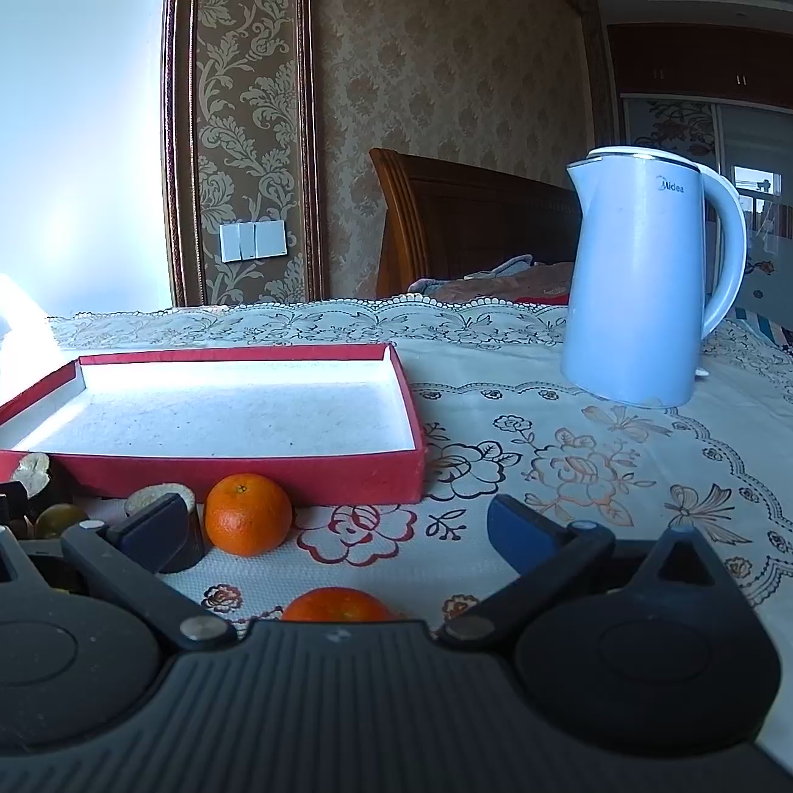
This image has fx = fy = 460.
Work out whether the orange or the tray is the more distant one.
the tray

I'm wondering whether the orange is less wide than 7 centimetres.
yes

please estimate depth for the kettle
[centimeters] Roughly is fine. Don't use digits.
thirty-two centimetres

